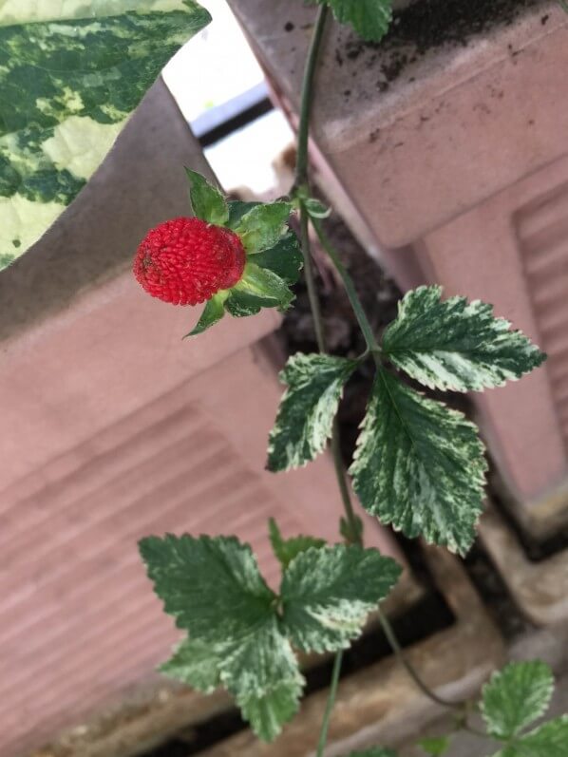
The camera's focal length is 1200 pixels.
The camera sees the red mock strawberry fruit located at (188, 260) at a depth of 17 cm.
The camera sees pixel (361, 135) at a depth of 20 cm.
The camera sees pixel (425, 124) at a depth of 20 cm.
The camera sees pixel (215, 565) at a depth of 25 cm.
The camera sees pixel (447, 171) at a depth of 21 cm.
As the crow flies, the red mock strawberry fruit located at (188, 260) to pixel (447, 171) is 6 cm.
